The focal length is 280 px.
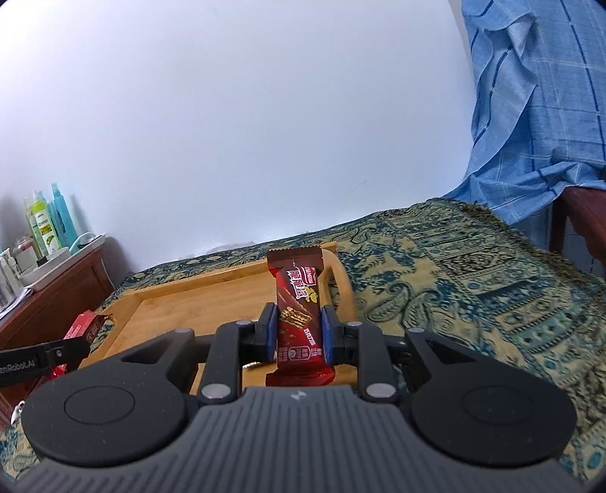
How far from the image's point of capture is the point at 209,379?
0.200 ft

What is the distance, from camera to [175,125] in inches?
22.51

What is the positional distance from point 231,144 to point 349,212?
309 mm

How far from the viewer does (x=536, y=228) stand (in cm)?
51.1

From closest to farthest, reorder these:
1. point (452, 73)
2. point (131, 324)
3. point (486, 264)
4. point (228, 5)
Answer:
point (486, 264), point (131, 324), point (228, 5), point (452, 73)

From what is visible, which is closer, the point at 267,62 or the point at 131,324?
the point at 131,324

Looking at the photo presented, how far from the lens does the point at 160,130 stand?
57.5 cm

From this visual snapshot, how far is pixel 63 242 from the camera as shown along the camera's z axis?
23.04 inches

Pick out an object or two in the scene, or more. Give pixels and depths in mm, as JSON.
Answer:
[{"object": "dark red wafer bar", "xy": [297, 303], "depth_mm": 138}]

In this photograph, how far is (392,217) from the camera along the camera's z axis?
54.2cm

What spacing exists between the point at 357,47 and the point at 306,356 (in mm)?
626

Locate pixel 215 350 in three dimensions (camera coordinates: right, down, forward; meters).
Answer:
(-0.024, 0.032, 0.075)

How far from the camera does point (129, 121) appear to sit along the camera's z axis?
56.2 centimetres

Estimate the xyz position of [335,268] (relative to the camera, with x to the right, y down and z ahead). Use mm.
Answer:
(40, 30, 310)

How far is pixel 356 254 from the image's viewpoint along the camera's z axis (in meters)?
0.422

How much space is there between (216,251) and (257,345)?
0.558 m

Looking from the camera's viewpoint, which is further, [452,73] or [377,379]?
[452,73]

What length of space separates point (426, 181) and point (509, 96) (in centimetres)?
29.6
